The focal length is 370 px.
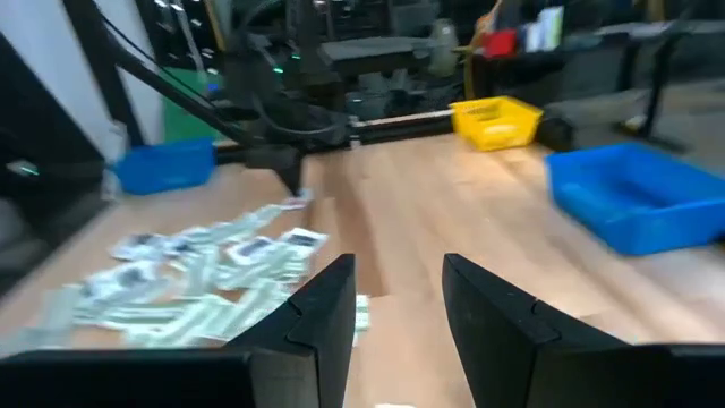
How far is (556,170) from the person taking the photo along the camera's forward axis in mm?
421

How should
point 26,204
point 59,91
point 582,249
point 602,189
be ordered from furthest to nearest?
1. point 59,91
2. point 26,204
3. point 602,189
4. point 582,249

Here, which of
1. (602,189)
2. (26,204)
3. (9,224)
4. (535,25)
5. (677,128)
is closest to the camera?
(602,189)

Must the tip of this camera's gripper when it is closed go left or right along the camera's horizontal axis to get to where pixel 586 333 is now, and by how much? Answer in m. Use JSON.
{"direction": "right", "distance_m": 0.026}

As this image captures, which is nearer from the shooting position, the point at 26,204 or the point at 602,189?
the point at 602,189

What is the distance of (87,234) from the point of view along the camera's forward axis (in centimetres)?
51.1

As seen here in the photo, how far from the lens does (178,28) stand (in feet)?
10.74

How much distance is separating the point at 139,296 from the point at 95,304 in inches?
1.67

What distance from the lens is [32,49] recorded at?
8.009ft

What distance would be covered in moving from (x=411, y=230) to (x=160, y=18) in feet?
12.33

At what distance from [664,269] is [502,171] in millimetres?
260

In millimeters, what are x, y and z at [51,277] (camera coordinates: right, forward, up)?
(-366, 422, -83)

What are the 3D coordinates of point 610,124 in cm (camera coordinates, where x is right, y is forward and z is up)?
(205.1, 311.5, 68.7)

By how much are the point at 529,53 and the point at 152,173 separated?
2.24m

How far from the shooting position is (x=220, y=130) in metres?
0.69

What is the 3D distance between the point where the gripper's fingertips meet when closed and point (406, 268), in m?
0.26

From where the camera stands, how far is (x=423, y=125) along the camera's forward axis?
773mm

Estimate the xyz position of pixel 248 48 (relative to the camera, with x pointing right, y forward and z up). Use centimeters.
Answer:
(-13.8, 42.2, 18.0)

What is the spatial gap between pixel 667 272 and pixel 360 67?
900 millimetres

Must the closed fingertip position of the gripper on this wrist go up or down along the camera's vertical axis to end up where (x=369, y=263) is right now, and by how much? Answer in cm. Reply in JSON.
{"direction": "down", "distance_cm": 4.1}

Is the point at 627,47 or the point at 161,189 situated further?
the point at 627,47

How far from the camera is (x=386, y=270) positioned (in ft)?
1.20

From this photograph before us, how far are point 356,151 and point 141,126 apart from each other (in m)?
0.39

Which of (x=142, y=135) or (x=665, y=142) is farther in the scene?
(x=665, y=142)

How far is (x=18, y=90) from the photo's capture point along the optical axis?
7.400ft

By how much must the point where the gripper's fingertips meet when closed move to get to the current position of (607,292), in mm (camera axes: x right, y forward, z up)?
(188, 196, -55)

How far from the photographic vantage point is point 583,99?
12.622ft
